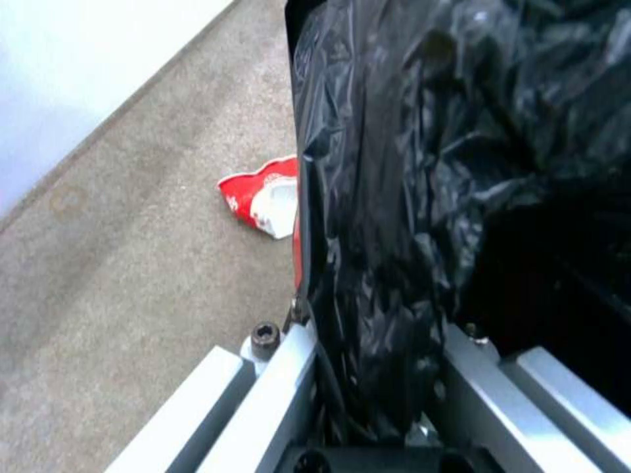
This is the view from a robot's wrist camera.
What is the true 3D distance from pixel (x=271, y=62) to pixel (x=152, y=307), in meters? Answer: 0.462
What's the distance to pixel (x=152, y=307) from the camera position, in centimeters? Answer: 40.1
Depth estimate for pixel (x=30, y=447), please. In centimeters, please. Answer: 31.7
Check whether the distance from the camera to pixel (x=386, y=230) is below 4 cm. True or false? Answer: False
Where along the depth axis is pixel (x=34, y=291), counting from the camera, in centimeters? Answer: 38.2
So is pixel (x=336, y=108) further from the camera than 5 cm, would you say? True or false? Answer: True
